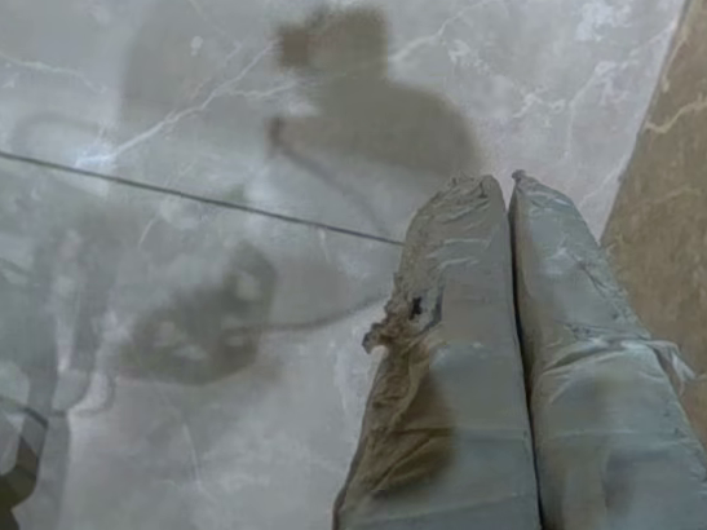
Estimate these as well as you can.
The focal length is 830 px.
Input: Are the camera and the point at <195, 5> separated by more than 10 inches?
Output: yep
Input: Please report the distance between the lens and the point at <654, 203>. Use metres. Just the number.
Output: 0.595
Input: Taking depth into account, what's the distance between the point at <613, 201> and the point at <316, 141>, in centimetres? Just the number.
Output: 24.2
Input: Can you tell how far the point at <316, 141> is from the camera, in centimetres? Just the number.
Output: 64.4
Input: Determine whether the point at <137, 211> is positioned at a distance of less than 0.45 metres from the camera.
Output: nope
